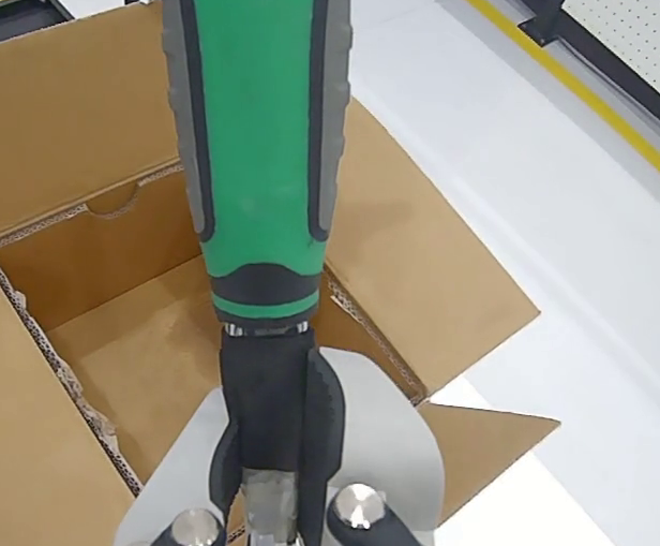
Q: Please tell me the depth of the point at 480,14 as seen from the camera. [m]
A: 2.456 meters
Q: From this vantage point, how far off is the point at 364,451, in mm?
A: 88 millimeters
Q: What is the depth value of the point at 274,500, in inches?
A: 4.2 inches
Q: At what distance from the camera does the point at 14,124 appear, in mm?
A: 382 millimeters
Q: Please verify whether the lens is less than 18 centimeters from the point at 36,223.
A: No
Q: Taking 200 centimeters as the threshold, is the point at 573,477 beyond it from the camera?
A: No
